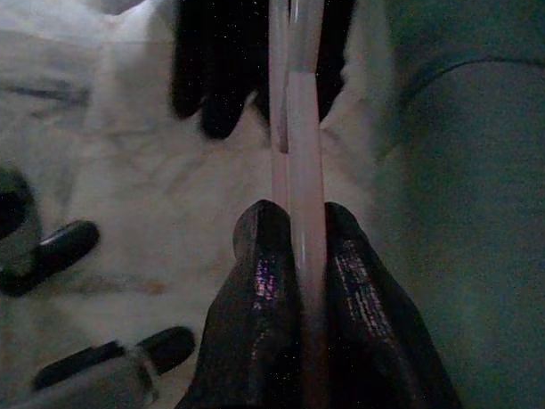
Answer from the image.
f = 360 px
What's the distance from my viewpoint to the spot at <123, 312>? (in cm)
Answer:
Roughly 64.9 cm
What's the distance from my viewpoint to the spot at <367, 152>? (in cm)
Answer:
Roughly 85.0 cm
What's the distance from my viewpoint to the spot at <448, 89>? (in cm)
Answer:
Roughly 47.4 cm
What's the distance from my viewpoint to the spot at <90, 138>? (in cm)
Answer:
Roughly 74.4 cm
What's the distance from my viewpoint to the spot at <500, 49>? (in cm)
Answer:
Roughly 44.8 cm
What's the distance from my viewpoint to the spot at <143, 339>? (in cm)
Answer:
Roughly 62.8 cm
